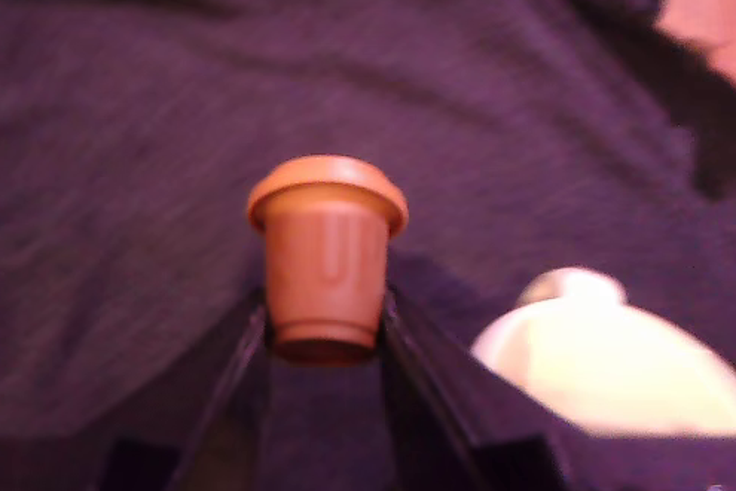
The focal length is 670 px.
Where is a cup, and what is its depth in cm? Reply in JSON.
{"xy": [327, 213], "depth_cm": 11.6}
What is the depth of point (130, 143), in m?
0.291
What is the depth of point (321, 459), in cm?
21.7
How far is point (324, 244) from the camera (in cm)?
11.4
